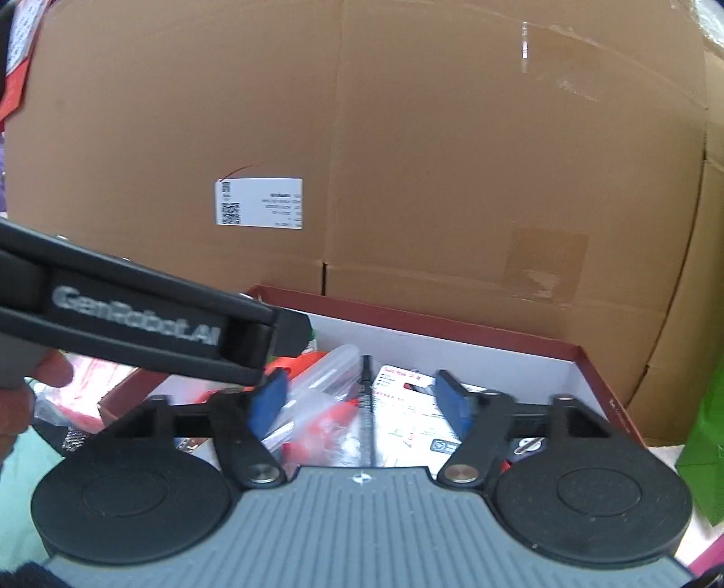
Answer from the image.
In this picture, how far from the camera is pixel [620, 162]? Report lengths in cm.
19.3 cm
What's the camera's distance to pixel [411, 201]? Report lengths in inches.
9.3 in
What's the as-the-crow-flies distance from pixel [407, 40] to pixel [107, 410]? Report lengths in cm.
29.1 cm
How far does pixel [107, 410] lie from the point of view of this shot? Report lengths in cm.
12.3 cm
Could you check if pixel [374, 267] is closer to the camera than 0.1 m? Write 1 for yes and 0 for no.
0
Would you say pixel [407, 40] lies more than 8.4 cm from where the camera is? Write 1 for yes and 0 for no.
1
